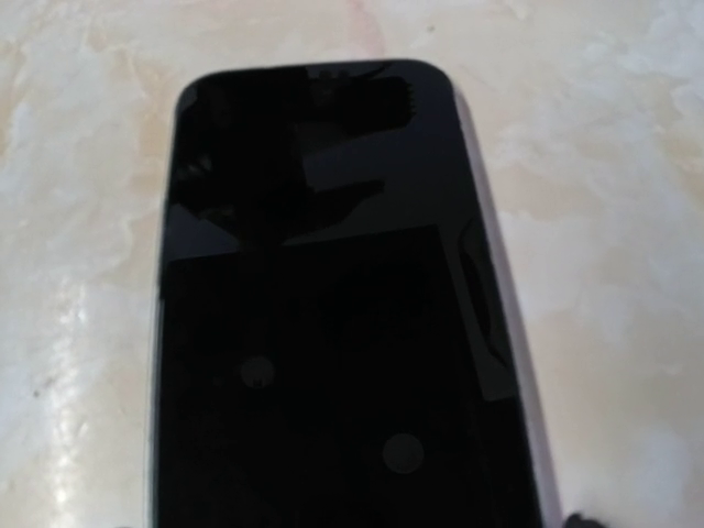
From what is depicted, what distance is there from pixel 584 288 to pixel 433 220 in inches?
1.46

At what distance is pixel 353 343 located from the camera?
113mm

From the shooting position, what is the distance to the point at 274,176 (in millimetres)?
127

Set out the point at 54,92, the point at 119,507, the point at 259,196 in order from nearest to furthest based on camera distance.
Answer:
1. the point at 119,507
2. the point at 259,196
3. the point at 54,92

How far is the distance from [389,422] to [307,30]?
0.115 metres

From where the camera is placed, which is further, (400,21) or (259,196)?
(400,21)

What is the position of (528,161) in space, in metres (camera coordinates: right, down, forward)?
(0.045, -0.026, 0.135)

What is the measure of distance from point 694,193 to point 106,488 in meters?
0.154

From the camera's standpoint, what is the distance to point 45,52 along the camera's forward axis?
0.529 ft

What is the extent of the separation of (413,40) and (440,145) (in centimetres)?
4.4

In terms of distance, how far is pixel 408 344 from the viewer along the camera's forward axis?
113 mm

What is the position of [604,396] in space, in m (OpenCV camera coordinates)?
(0.053, 0.027, 0.108)

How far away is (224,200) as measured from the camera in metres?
0.125

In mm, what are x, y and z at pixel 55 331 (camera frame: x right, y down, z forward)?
(-66, 15, 119)

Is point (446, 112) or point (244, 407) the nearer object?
point (244, 407)

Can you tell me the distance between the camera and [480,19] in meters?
0.159

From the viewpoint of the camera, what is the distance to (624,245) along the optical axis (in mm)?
124

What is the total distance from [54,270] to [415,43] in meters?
0.115

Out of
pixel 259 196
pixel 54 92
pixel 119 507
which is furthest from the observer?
pixel 54 92

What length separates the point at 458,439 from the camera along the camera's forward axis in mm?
104

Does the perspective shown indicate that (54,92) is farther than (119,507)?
Yes

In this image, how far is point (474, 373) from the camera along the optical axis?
0.362ft

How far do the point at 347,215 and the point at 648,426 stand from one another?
7.9 centimetres
